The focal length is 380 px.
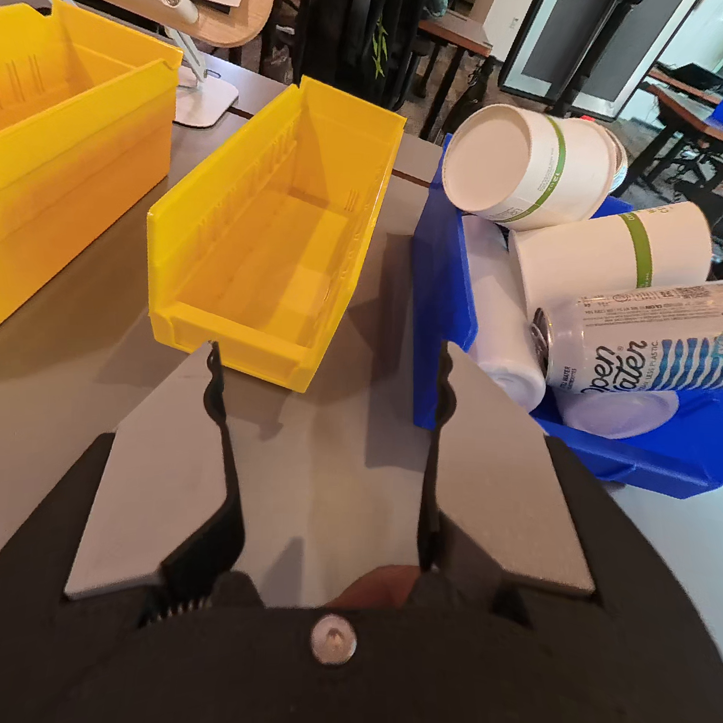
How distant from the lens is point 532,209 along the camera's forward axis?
28.2 centimetres

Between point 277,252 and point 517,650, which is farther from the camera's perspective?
point 277,252

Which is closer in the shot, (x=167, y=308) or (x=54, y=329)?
(x=167, y=308)

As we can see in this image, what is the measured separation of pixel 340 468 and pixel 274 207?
0.271m

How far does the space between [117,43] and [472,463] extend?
428mm

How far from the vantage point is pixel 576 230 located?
0.958 ft

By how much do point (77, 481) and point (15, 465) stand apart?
0.164 meters

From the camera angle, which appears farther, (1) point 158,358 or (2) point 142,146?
(2) point 142,146

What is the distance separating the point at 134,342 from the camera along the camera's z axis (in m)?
0.246

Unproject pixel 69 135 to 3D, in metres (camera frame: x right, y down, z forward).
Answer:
(-0.176, -0.135, 0.221)

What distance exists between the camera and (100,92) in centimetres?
23.5

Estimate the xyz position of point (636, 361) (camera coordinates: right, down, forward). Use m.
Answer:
(0.157, 0.001, 0.236)

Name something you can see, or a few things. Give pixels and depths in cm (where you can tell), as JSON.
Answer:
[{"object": "silver can", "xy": [675, 340], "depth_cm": 23.0}, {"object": "blue bin", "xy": [443, 276]}, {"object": "small empty yellow bin", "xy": [270, 256], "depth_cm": 34.3}]

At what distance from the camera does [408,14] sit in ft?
5.219

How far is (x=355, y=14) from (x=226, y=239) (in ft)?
5.459

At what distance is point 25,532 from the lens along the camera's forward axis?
6.0 centimetres

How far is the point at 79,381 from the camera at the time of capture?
0.217 metres

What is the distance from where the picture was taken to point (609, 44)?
2.217ft
